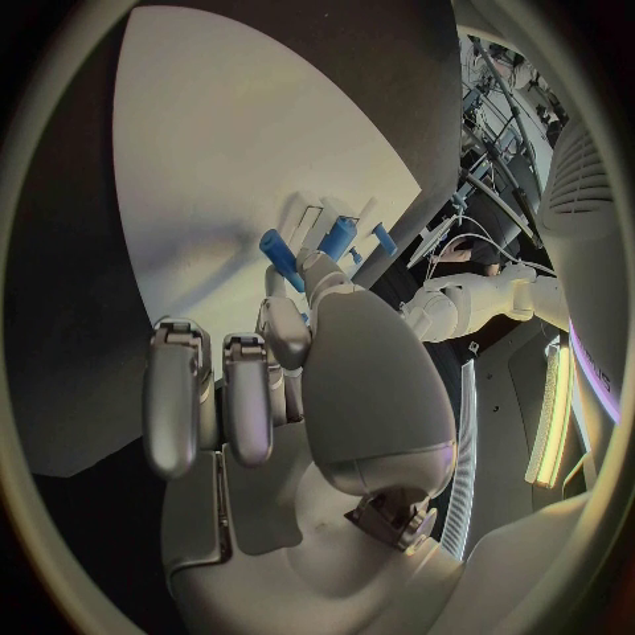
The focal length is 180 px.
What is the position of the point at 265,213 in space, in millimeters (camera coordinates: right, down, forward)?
(-34, -59, 117)

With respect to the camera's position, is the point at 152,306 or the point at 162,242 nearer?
the point at 162,242

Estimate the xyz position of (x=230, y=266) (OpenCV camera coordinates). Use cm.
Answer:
(-6.7, -3.3, 13.4)

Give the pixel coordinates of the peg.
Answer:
[279,258]

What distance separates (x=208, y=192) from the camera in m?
0.08

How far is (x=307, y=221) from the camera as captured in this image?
0.13 m

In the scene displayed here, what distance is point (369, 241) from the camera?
287 millimetres

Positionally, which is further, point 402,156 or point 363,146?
point 402,156

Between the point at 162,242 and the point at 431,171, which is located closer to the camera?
the point at 162,242

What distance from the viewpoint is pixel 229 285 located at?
0.15m

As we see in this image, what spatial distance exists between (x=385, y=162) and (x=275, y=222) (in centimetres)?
12.7

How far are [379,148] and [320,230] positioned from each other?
3.36 inches

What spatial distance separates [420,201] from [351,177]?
28.4 cm

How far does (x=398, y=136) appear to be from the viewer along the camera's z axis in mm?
130

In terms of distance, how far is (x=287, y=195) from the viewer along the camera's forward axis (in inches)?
4.60

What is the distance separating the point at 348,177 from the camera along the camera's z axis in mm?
141

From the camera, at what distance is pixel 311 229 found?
145 mm

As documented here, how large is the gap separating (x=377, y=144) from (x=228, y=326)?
0.22m
